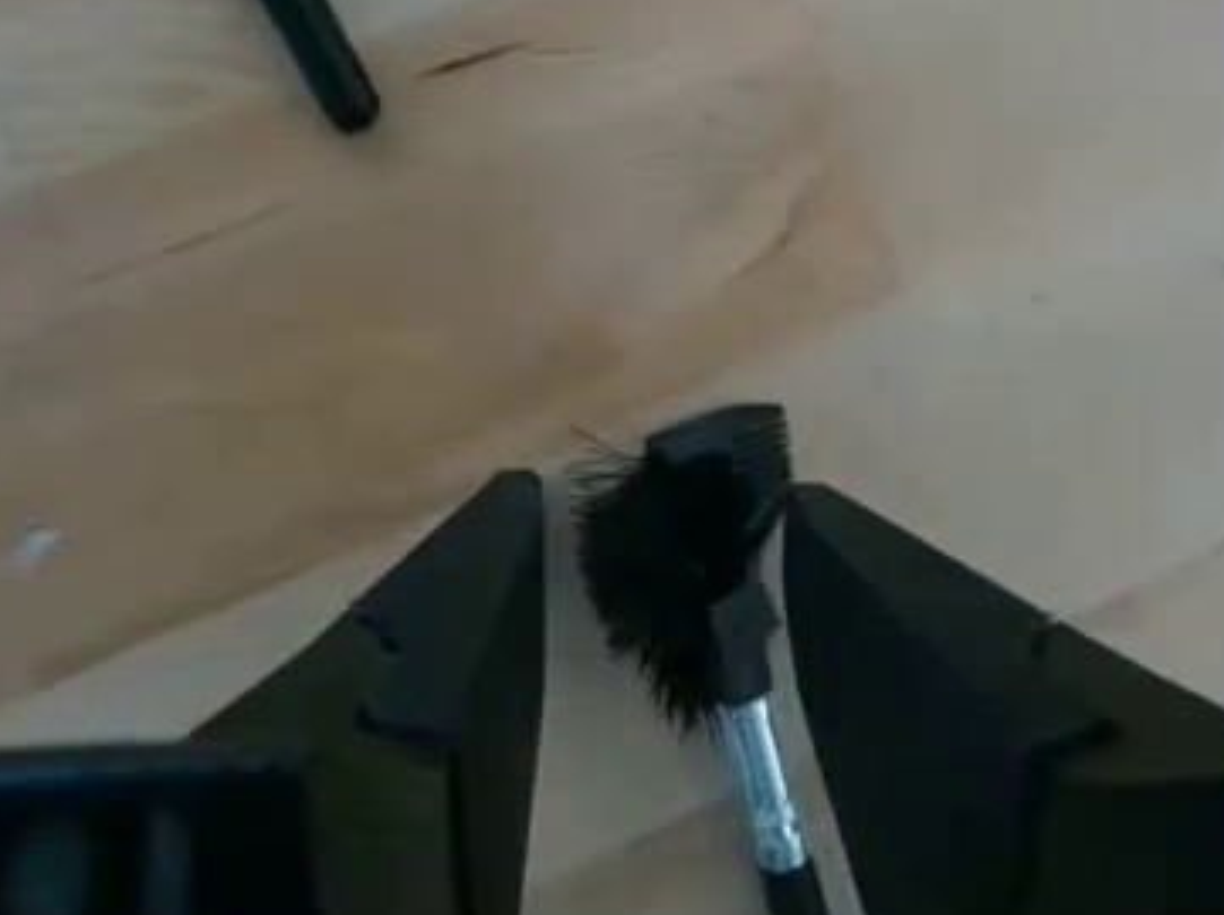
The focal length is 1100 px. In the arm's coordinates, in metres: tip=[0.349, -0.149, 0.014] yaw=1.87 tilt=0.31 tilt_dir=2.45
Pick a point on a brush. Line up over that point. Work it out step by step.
Brush: pixel (679, 506)
Going straight down, the gripper lands at: (676, 523)
Offset right in the picture ≈ 0.001 m
Offset up in the picture ≈ 0.002 m
Picture right, in the arm's axes = (cos(yaw), sin(yaw)) = (cos(1.87), sin(1.87)) = (-0.295, 0.956)
Picture up, in the arm's axes = (-sin(yaw), cos(yaw)) = (-0.956, -0.295)
Move = offset right · picture right + offset up · picture up = 0.001 · (-0.295, 0.956) + 0.002 · (-0.956, -0.295) = (-0.002, 0.000) m
Goal = tip + move = (0.349, -0.149) + (-0.002, 0.000) = (0.347, -0.149) m
Distance to move = √((-0.002)² + 0.000²) = 0.002 m
Lined up before moving (within 0.02 m)? 0.002 < 0.02, so yes
